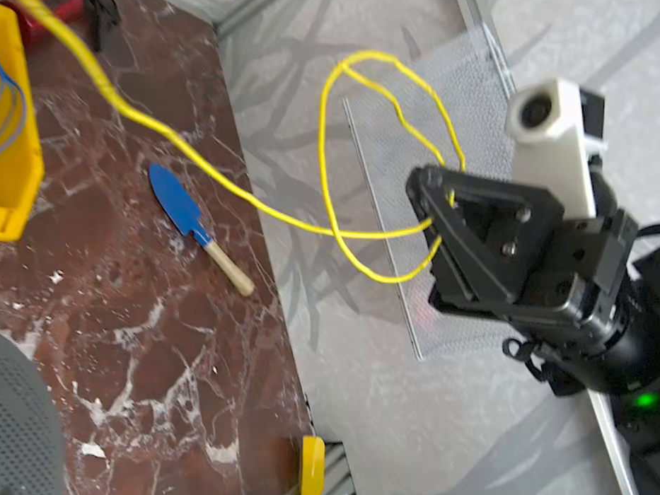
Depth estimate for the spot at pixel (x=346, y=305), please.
Approximately 82.0 cm.
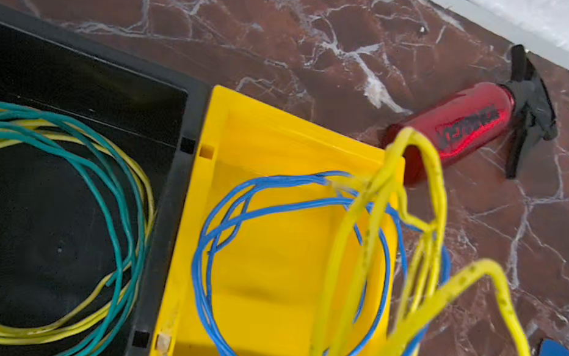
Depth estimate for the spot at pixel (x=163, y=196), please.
Approximately 20.0 cm.
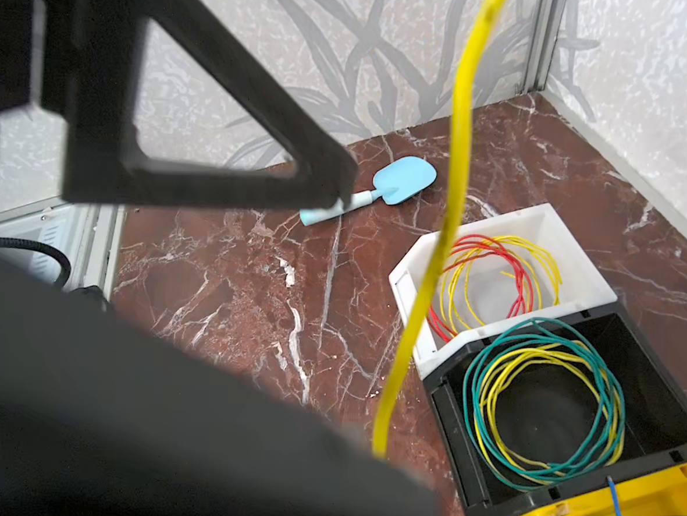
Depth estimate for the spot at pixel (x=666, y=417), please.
Approximately 29.0 cm.
